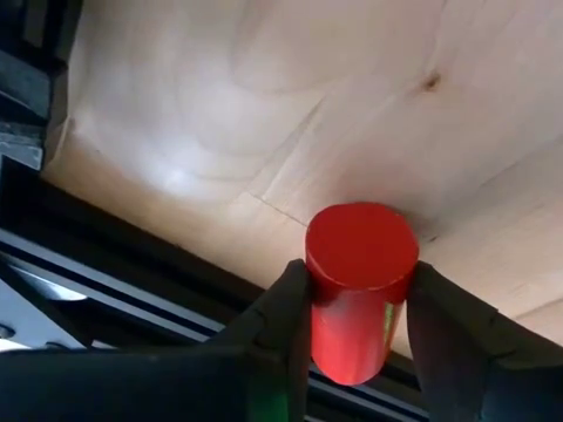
Query: Please give the three-axis offset from the jaws to the red cylinder block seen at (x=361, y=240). [cm] Answer in JSON. Positive means right and up and forward.
Result: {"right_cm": 0.3, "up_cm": 1.4, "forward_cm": -0.4}
Query: Camera-to-black frame rail range (cm)? Answer in JSON.
Result: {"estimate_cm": 11.7}
Query: In order to align with the black frame rail, should the arm translate left or right? Answer in JSON.
Result: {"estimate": "left"}
